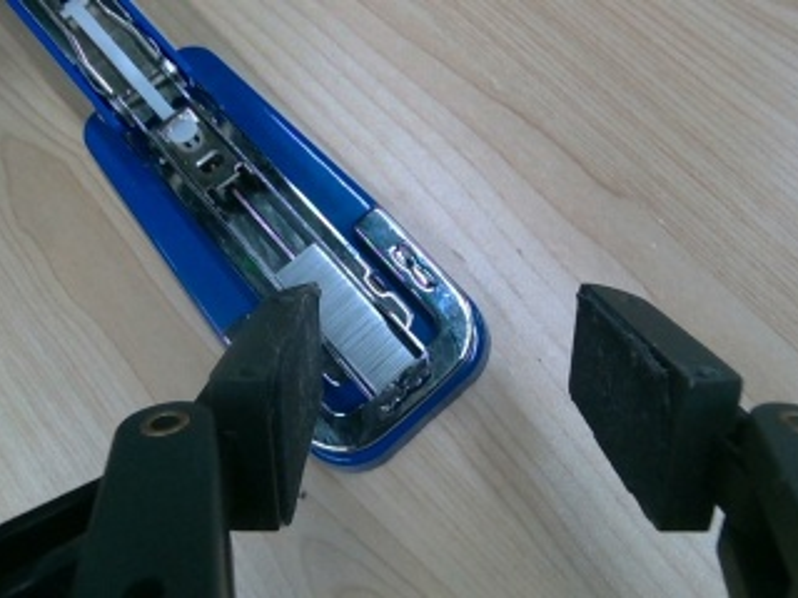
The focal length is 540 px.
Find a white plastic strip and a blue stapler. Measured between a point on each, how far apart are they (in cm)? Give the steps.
White plastic strip: pixel (155, 103), depth ≈ 14.0 cm
Blue stapler: pixel (260, 223), depth ≈ 14.3 cm
Gap across the image ≈ 4.0 cm
Depth gap = 14.3 − 14.0 = 0.3 cm
Distance = √(gap across the image² + depth gap²) = √(4.0² + 0.3²) = 4.0 cm
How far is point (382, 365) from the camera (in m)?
0.131
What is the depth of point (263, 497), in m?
0.073
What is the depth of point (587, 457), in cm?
14.0
